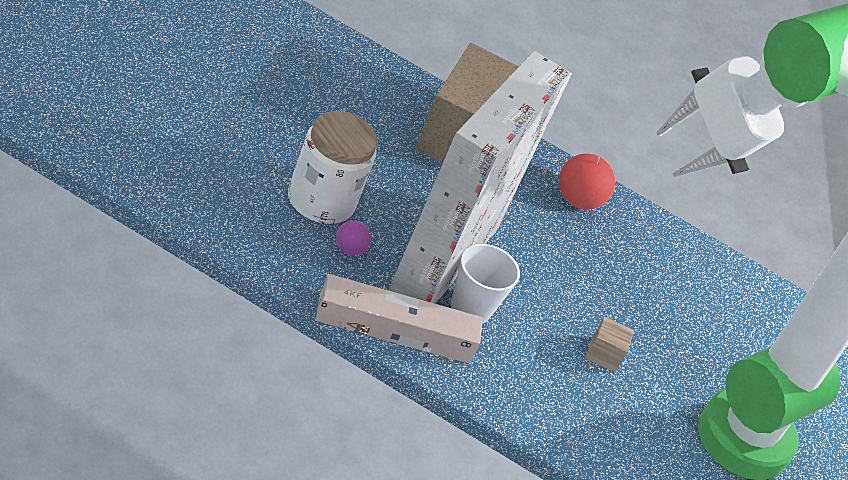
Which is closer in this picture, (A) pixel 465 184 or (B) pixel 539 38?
(A) pixel 465 184

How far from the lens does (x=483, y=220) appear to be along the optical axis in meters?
2.122

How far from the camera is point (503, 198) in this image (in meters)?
2.167

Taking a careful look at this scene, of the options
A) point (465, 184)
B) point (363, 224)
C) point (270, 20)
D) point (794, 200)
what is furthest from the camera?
point (794, 200)

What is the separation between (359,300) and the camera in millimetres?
2067

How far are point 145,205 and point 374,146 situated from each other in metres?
0.285

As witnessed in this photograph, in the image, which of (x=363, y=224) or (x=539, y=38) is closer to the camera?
(x=363, y=224)

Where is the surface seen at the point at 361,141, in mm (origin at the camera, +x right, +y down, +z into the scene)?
(-76, -119, 2134)

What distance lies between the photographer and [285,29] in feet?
7.968

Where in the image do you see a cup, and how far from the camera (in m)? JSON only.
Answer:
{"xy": [484, 280], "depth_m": 2.169}

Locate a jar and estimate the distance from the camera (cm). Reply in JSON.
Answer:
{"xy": [333, 167], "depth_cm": 211.8}

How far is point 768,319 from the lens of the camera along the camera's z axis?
2318 millimetres

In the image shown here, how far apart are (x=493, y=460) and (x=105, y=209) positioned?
1.093 metres

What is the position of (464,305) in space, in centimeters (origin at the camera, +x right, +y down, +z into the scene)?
(4.9, 7.9, 212.9)

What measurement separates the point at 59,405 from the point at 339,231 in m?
0.866

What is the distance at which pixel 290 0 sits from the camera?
2.476 m

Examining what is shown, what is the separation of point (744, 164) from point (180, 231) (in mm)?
670

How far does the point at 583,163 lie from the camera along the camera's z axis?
231.7 cm

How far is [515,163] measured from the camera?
2.093 metres
